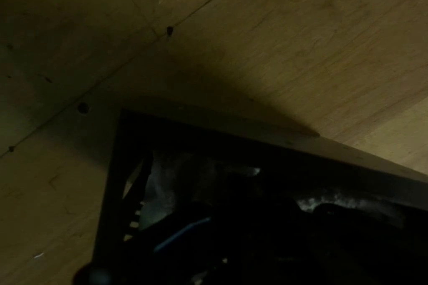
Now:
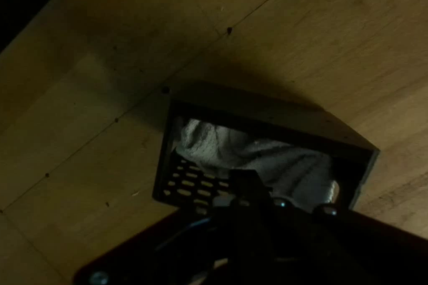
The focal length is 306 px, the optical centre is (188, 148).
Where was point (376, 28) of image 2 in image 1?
[348, 37]
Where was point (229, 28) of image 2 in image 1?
[169, 28]
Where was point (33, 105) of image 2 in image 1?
out of view
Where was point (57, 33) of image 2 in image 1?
out of view
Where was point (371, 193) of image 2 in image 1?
hidden
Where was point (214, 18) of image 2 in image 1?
[149, 14]
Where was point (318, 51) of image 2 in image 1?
[282, 62]
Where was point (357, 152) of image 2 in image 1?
moved
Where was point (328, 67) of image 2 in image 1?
[294, 83]
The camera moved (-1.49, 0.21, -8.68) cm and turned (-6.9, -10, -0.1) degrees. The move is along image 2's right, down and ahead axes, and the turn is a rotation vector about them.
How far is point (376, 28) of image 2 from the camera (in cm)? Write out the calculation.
Same point in image 1: (348, 37)
Lens distortion: small
Corrected for the turn = (348, 37) rotated by (6.9, 10, 0.1) degrees = (436, -24)
Disparity in x = 436 - 376 = 60 px
Pixels from centre = 436 - 188 = 248 px
Depth = (focal length * move right - pixels from centre * move ahead) / disparity = (306 * (-1.49) - 248 * (-8.68)) / 60 = (-455.94 - (-2152.64)) / 60 = 1696.7 / 60 = 28.3 cm
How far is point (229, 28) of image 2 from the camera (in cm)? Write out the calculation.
Same point in image 1: (169, 28)
Lens distortion: small
Corrected for the turn = (169, 28) rotated by (6.9, 10, 0.1) degrees = (223, -18)
Disparity in y = -18 - 28 = -46 px
Pixels from centre = -18 - 148 = -166 px
Depth = (focal length * move down - pixels from centre * move ahead) / disparity = (306 * 0.21 - (-166) * (-8.68)) / (-46) = (64.26 - 1440.88) / (-46) = -1376.62 / (-46) = 29.9 cm
